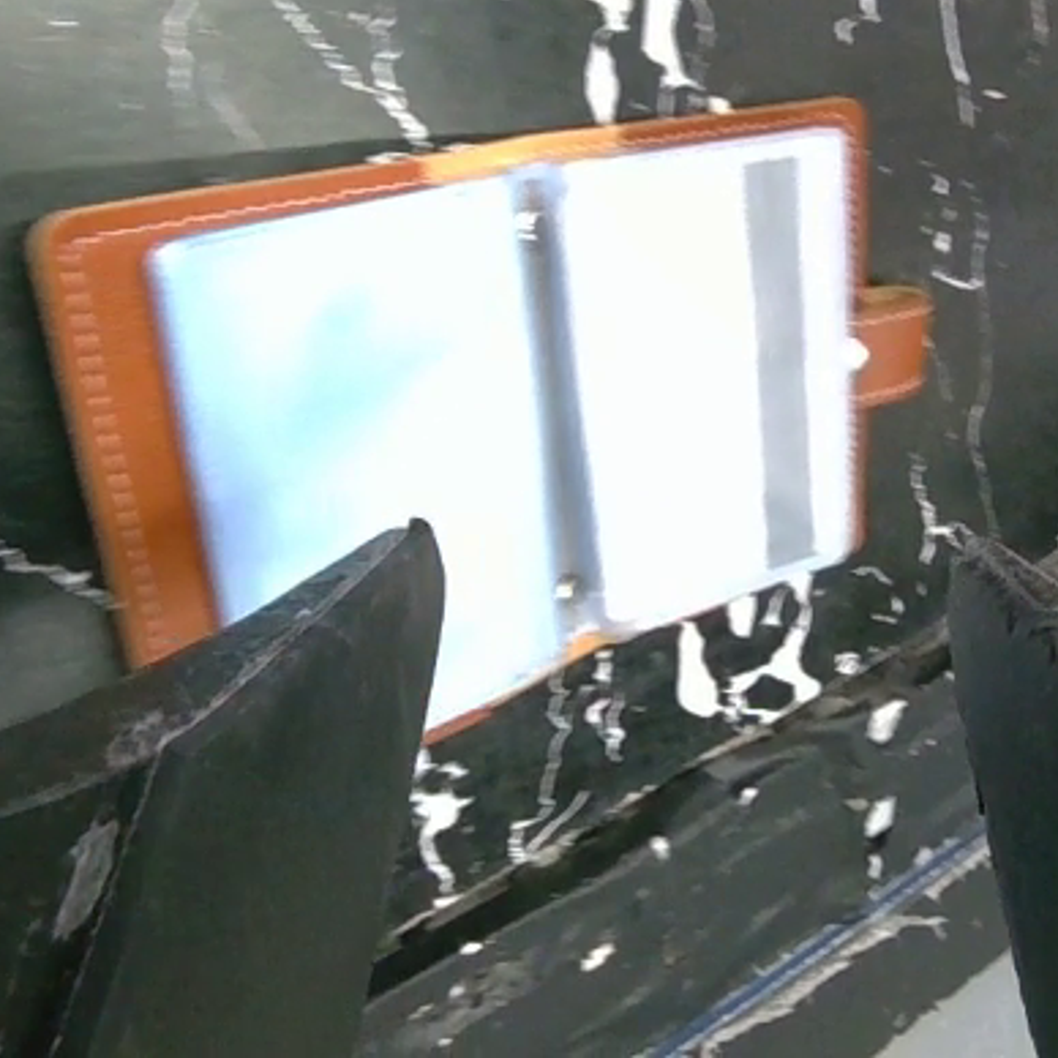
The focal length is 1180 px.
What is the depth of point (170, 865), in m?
0.076
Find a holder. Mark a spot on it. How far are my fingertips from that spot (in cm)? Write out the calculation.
Where the fingertips would meet: at (685, 556), depth ≈ 14.9 cm
Holder: at (688, 568), depth ≈ 23.7 cm
Ahead = object depth − fingertip depth = 23.7 − 14.9 = 8.8 cm
Right of the fingertips ≈ -0.1 cm
Down from the fingertips ≈ 1.3 cm
Total distance = √(ahead² + right² + down²) = √(8.8² + (-0.1)² + 1.3²) = 8.9 cm
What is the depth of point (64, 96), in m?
0.164
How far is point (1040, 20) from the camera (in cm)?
27.7
